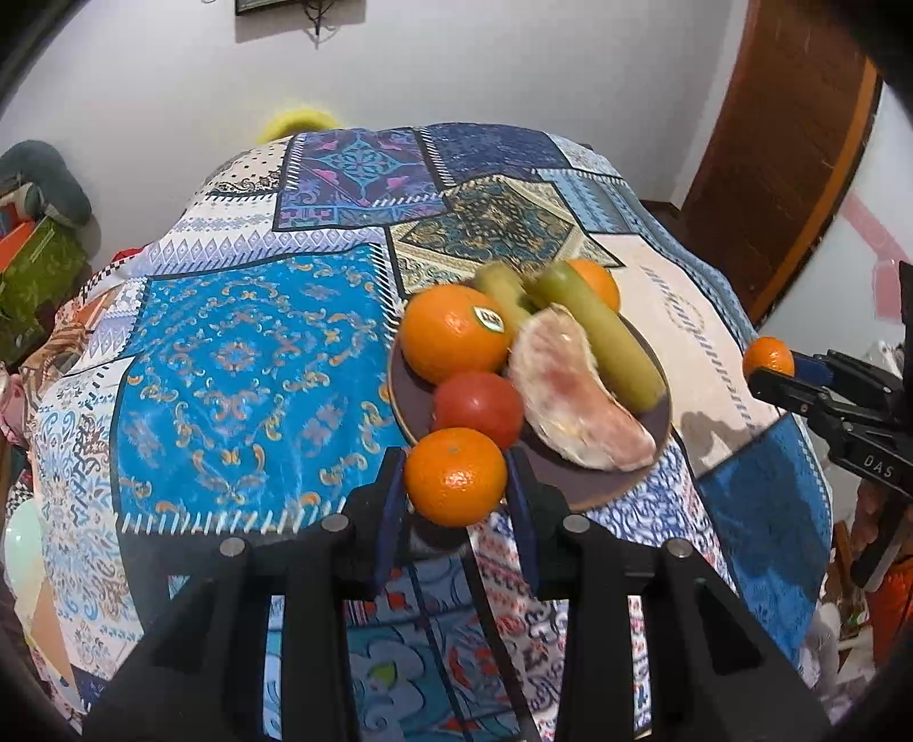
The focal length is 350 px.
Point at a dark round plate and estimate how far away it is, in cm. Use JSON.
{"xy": [600, 490], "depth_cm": 17.4}
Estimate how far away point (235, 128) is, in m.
0.770
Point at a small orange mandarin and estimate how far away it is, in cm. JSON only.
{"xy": [455, 476], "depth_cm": 10.1}
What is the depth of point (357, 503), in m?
0.084
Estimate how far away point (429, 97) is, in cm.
96.0
